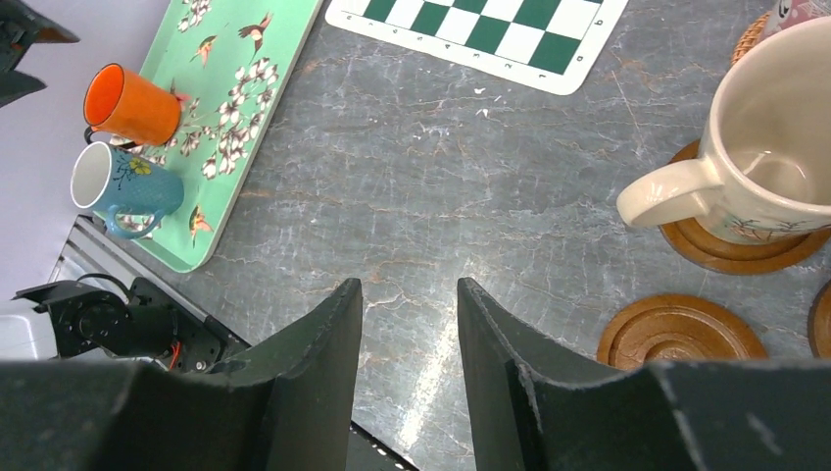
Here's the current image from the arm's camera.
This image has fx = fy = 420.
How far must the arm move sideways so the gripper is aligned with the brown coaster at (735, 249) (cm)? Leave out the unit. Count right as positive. +23.2
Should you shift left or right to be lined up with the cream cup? right
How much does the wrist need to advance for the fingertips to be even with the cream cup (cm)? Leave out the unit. 15.0
